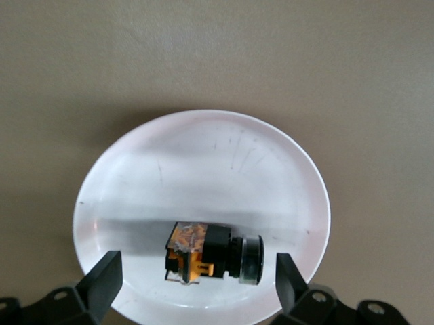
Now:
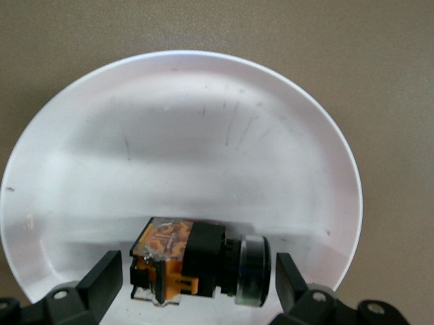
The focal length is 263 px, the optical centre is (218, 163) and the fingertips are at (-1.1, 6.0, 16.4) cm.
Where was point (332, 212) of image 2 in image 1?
[310, 217]
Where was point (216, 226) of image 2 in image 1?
[224, 228]
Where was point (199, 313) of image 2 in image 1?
[214, 290]
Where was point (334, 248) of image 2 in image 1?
[312, 244]
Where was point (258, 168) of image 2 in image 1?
[254, 184]
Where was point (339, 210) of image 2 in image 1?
[315, 216]
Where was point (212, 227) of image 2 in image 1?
[221, 229]
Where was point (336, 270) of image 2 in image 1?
[314, 259]
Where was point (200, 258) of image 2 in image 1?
[214, 250]
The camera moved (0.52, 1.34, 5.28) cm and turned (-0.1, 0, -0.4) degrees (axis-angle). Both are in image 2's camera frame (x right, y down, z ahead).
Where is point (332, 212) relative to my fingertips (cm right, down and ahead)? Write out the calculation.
In image 1: (310, 217)
Lens distortion: small
Corrected for the turn = (310, 217) rotated by (0.1, 0, 0.4) degrees = (310, 217)
Shift in x = 310 - 332 = -22 px
Pixels from centre = 310 - 218 = 92 px
Depth = (focal length * move right - pixels from centre * move ahead) / shift = (263 * 0.52 - 92 * 5.28) / (-22) = (136.76 - 485.76) / (-22) = -349 / (-22) = 15.9 cm
Right of the camera = (x - centre x) * depth / focal length = (332 - 218) * 15.9 / 263 = 6.9 cm
Down from the camera = (y - centre y) * depth / focal length = (212 - 163) * 15.9 / 263 = 3.0 cm
Offset = (right, down, depth) - fingertips = (6.9, 3.0, 15.9) - (-1.1, 6.0, 16.4) = (8.0, -3.0, -0.5) cm
If I closed now, would that point be between the fingertips? no
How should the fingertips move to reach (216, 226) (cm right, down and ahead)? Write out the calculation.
In image 1: (224, 228)
Lens distortion: small
Corrected for the turn = (224, 228) rotated by (0.1, 0, 0.4) degrees = (224, 228)
Shift in x = 224 - 216 = 8 px, too small to triangulate
Depth ~ 14.6 cm
Right of the camera = (x - centre x) * depth / focal length = (216 - 218) * 14.6 / 263 = -0.1 cm
Down from the camera = (y - centre y) * depth / focal length = (226 - 163) * 14.6 / 263 = 3.5 cm
Offset = (right, down, depth) - fingertips = (-0.1, 3.5, 14.6) - (-1.1, 6.0, 16.4) = (1.0, -2.5, -1.8) cm
If I closed now, would that point be between the fingertips? no
